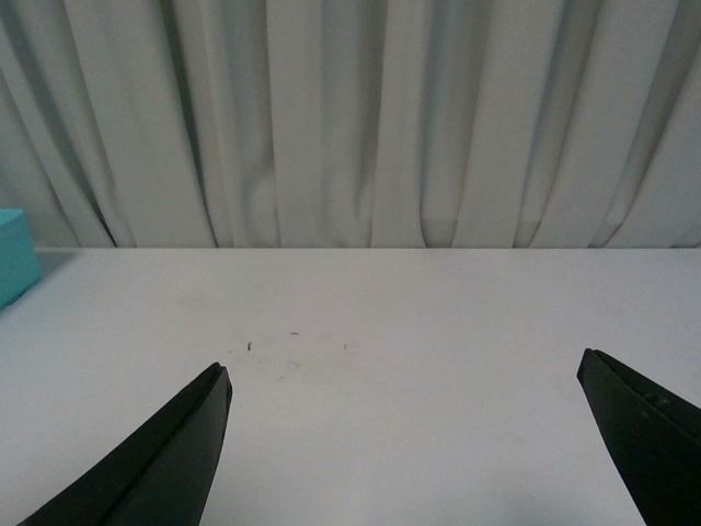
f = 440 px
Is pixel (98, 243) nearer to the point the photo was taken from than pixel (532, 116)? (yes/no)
no
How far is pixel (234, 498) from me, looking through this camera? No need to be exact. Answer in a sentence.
It's 0.34 meters away.
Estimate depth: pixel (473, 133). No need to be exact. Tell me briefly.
Depth: 0.56 meters.
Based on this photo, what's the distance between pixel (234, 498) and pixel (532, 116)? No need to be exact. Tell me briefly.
approx 0.52 meters
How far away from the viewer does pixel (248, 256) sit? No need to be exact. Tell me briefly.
Roughly 0.69 meters from the viewpoint.
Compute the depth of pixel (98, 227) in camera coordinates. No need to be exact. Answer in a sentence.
It's about 0.65 meters away.
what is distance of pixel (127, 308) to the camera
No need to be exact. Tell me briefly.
0.56 meters, roughly.
